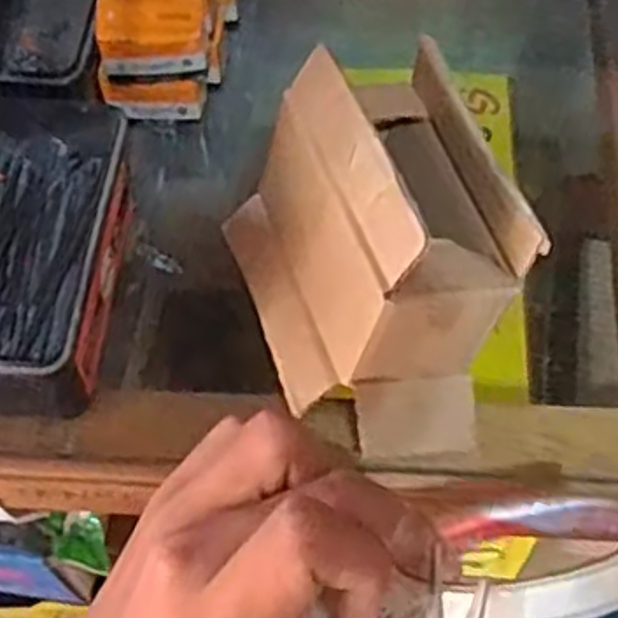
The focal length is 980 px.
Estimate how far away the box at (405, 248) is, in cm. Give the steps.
Edge pixels: (421, 38), (421, 460)
Actual span ≈ 17.8 cm
Span in pixels = 460 − 38 = 422 px
Distance from the camera = focal length × actual span ÷ span in pixels = 980 × 17.8 ÷ 422 = 41.3 cm
